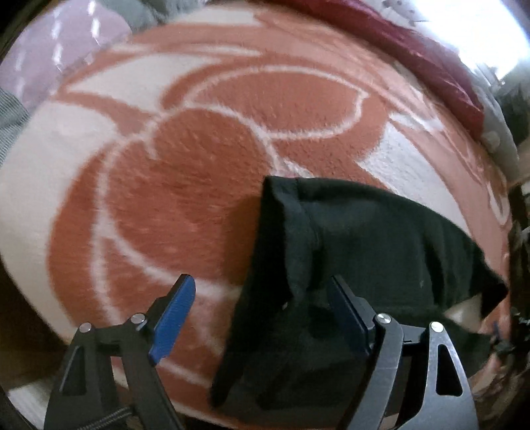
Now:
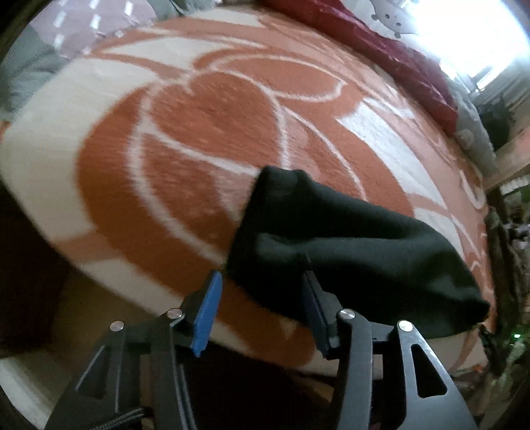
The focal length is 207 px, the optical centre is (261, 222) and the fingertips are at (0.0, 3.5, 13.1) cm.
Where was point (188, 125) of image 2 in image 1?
[151, 222]
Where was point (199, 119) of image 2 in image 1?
[166, 208]
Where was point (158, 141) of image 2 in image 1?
[119, 252]
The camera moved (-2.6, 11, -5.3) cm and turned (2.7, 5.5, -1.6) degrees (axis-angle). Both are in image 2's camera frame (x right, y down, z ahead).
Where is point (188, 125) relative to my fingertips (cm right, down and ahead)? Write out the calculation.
In image 1: (151, 222)
Lens distortion: too large to triangulate
Depth ≈ 19.9 cm
Right of the camera ≈ -8.0 cm
Down from the camera ≈ -10.6 cm
Offset = (right, down, depth) − fingertips = (-8.0, -10.6, 19.9) − (0.0, 3.5, 13.1) = (-8.0, -14.1, 6.8) cm
Between the fingers? no
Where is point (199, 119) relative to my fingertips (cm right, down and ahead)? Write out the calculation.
In image 1: (166, 208)
Lens distortion: too large to triangulate
Depth ≈ 20.7 cm
Right of the camera ≈ -7.0 cm
Down from the camera ≈ -11.7 cm
Offset = (right, down, depth) − fingertips = (-7.0, -11.7, 20.7) − (0.0, 3.5, 13.1) = (-7.0, -15.2, 7.6) cm
Between the fingers? no
